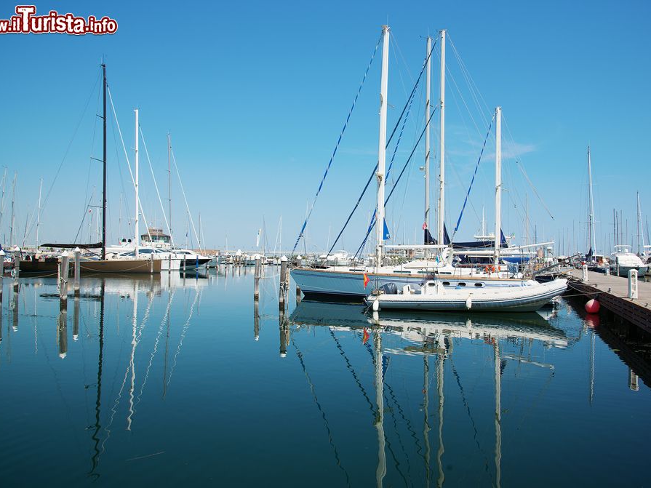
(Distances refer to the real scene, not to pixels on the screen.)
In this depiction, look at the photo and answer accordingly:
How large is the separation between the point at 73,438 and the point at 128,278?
39887 millimetres

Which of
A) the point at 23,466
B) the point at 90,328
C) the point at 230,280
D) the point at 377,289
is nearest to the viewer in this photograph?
the point at 23,466

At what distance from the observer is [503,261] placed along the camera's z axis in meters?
33.7

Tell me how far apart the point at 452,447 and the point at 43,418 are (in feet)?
24.9

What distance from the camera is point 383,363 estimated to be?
45.5ft

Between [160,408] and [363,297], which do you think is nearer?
[160,408]

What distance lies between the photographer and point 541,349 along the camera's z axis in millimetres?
15811

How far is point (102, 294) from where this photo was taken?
99.5 ft

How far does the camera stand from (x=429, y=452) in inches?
309

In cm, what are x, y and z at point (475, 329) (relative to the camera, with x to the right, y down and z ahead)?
(615, 350, 1940)

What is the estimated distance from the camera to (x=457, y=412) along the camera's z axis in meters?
9.68

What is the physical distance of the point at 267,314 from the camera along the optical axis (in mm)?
23774

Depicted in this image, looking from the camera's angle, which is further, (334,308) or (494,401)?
(334,308)

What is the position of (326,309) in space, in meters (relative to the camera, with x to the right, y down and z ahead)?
(0.05, 3.54, 25.67)

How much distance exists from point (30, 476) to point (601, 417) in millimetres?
10010

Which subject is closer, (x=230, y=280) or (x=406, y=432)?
(x=406, y=432)

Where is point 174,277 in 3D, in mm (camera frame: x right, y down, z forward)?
(-15586, 3481, 49429)

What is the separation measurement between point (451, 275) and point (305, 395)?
1684cm

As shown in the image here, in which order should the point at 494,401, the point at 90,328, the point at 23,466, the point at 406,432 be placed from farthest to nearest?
the point at 90,328
the point at 494,401
the point at 406,432
the point at 23,466

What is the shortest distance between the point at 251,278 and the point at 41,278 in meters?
21.1

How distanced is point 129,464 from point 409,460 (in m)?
4.33

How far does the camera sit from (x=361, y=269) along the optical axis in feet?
93.9

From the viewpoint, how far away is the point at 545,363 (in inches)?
549
